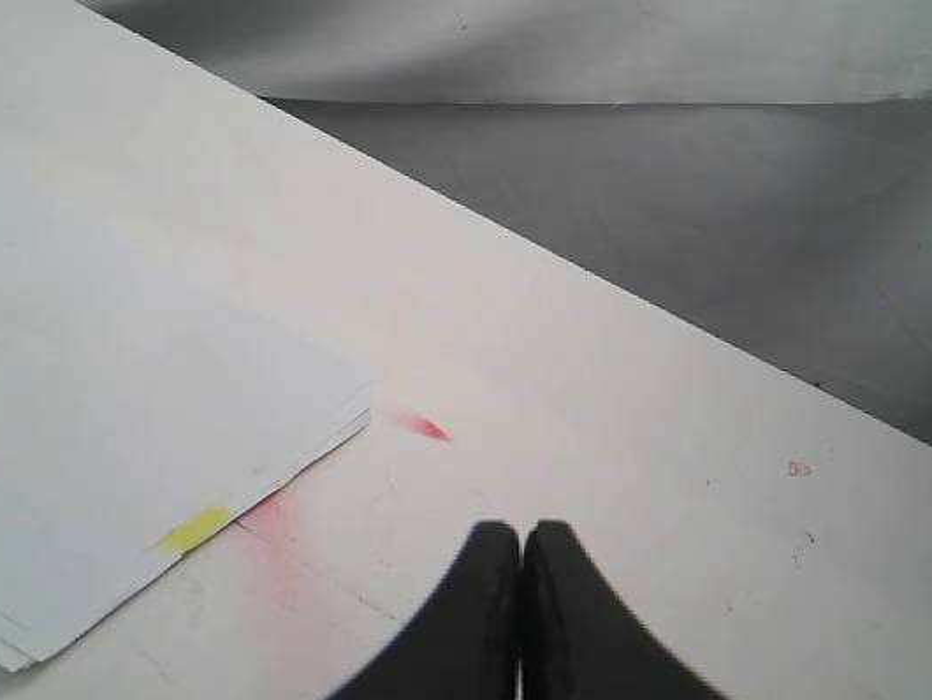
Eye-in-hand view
Q1. Fingertips: closer than 0.6 m to the paper at (129, 408)? True or false?
A1. True

